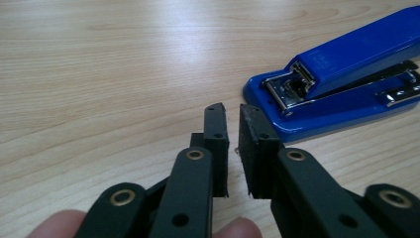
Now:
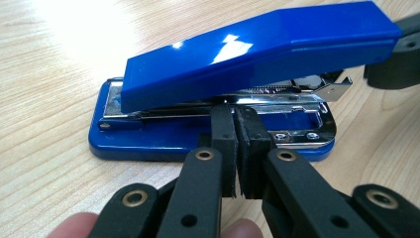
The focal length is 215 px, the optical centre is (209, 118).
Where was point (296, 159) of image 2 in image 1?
on the gripper
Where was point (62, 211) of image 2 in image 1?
hidden
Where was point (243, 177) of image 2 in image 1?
on the gripper
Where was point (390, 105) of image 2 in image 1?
out of view
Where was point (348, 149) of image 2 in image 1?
out of view
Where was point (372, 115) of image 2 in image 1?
out of view
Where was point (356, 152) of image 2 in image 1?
out of view
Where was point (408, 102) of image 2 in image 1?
out of view
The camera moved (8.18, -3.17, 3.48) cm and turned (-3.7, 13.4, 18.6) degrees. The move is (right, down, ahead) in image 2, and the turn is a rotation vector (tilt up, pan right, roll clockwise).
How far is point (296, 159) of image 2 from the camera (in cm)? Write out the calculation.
Same point in image 1: it moves with the camera, so can't triangulate
Depth by eye ≈ 5.9 cm
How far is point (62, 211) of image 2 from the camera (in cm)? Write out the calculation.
Same point in image 1: hidden, so can't triangulate
Depth by eye ≈ 9.3 cm
